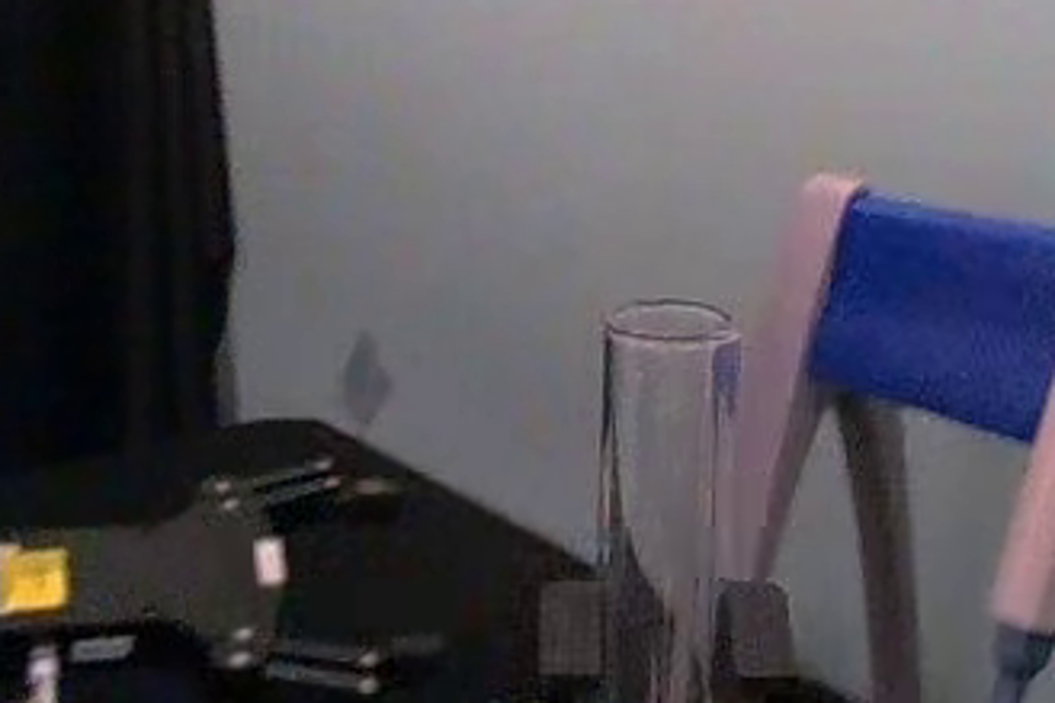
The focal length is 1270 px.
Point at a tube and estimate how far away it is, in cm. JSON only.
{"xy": [671, 354], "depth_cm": 13.9}
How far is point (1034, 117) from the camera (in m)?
0.513
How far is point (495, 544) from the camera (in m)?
0.769
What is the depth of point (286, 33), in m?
0.945
